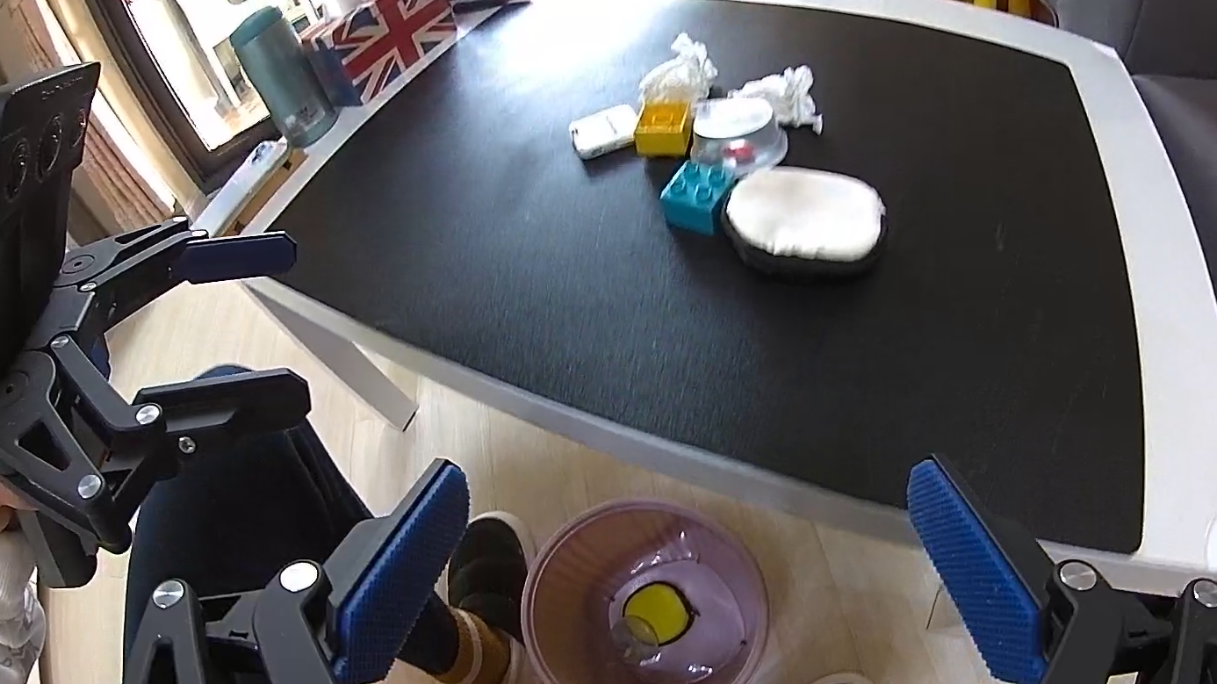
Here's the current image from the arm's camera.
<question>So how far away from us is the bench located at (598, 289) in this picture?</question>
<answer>From the lens, the bench located at (598, 289) is about 28.3 cm away.</answer>
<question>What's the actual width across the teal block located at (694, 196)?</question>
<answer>In reality, the teal block located at (694, 196) is 3.3 cm wide.</answer>
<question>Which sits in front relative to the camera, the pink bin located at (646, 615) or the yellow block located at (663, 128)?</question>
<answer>Of the pink bin located at (646, 615) and the yellow block located at (663, 128), the shallower in depth is the yellow block.</answer>
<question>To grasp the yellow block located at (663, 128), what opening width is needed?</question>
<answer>From the image, the width of the yellow block located at (663, 128) is estimated at 3.6 cm.</answer>
